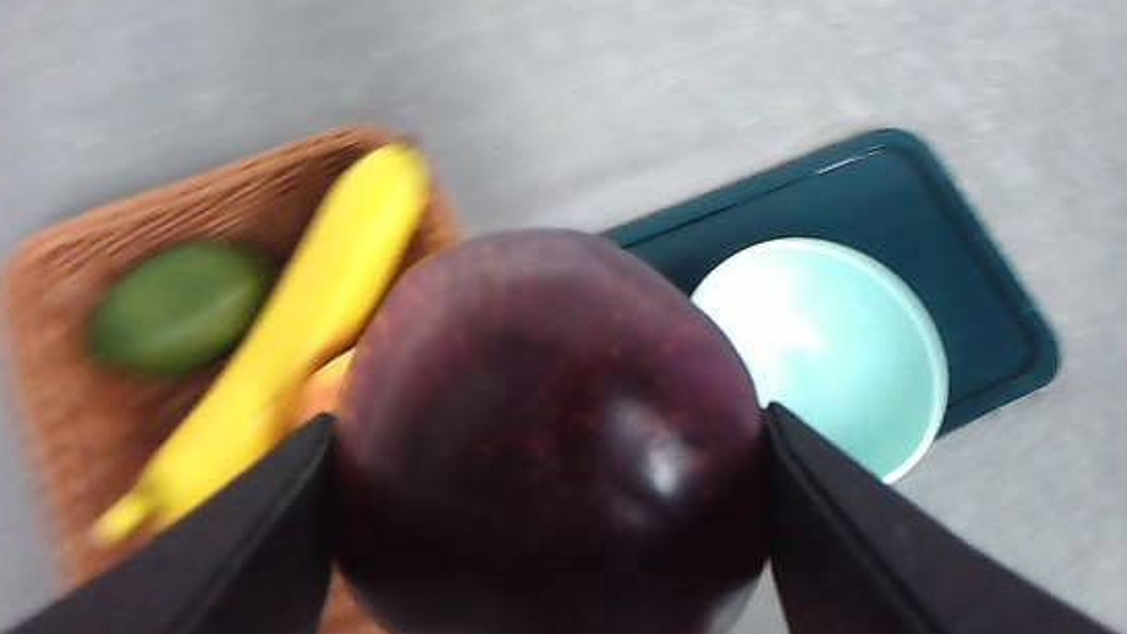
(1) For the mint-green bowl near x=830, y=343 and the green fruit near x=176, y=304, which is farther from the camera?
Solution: The mint-green bowl
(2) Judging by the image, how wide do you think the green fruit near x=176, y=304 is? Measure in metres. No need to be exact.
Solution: 0.06 metres
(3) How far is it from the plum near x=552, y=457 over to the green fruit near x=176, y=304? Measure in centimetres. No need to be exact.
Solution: 36 centimetres
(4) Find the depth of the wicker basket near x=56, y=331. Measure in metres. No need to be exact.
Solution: 0.41 metres
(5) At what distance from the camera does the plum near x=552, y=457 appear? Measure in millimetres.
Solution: 94 millimetres
